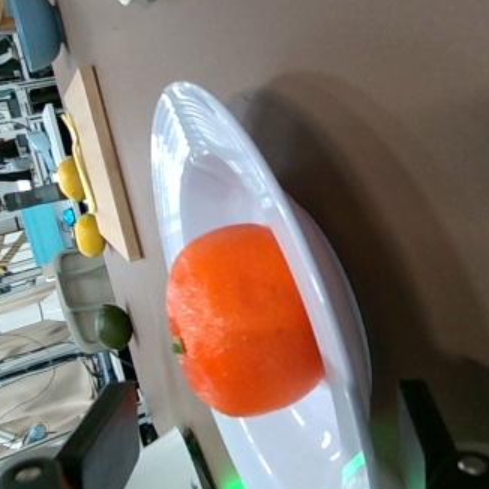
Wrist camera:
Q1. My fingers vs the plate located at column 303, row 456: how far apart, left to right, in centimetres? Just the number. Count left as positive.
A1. -1.1

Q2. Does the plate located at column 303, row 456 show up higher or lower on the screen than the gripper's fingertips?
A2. Lower.

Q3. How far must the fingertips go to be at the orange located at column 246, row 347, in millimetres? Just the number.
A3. 34

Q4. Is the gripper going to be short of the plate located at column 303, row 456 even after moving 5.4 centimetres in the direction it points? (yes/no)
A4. Yes.

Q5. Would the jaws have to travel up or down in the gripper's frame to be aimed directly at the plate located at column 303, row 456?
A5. down

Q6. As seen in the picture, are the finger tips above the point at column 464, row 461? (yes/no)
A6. Yes.

